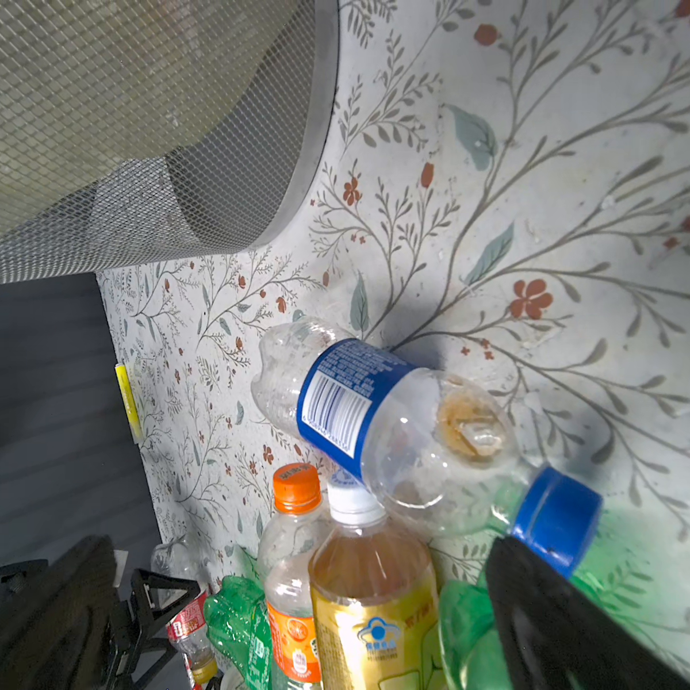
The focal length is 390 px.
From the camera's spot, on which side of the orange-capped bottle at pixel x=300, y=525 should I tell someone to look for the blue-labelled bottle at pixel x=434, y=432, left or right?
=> Right.
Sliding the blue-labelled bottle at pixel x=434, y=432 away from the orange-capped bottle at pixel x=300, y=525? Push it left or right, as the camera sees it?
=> Right.
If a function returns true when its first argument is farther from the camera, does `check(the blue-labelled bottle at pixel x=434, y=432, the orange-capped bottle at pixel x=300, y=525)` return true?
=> No.
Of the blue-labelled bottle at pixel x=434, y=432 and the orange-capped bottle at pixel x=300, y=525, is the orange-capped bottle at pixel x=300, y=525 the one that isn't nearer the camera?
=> Yes.
